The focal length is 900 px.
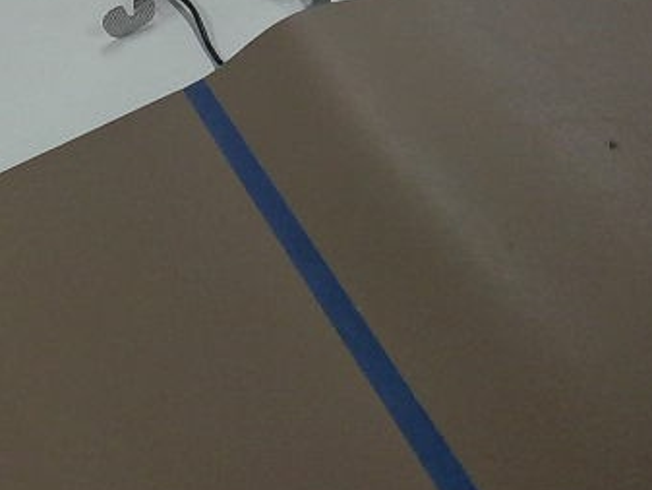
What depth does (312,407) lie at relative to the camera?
0.301 meters

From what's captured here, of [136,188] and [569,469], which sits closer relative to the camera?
[569,469]

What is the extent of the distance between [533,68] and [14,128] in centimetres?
29.6

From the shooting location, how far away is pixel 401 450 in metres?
0.293

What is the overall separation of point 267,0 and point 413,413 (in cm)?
32.8

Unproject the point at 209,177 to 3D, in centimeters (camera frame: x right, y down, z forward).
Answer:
(-4.6, -2.7, 35.2)

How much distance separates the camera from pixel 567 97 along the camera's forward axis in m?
0.360

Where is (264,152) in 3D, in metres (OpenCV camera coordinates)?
(-0.024, -0.037, 0.355)

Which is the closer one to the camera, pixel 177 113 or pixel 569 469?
pixel 569 469

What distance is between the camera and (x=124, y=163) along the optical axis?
0.358 meters

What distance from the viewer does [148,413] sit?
0.994 feet

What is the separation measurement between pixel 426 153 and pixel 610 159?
66 millimetres

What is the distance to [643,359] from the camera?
0.996 ft

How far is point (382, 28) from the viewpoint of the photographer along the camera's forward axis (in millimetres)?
384

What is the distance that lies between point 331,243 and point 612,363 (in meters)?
0.101

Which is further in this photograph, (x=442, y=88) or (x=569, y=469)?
(x=442, y=88)

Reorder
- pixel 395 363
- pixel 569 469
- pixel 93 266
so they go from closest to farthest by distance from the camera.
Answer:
pixel 569 469 → pixel 395 363 → pixel 93 266

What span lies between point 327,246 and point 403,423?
71 mm

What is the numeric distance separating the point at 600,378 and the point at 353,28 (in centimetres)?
17.5

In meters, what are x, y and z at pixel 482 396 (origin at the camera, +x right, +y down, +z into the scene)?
(0.050, 0.048, 0.300)

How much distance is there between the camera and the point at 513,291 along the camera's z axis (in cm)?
31.8

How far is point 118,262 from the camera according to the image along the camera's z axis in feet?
1.096

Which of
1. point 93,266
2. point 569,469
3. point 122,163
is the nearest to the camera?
point 569,469
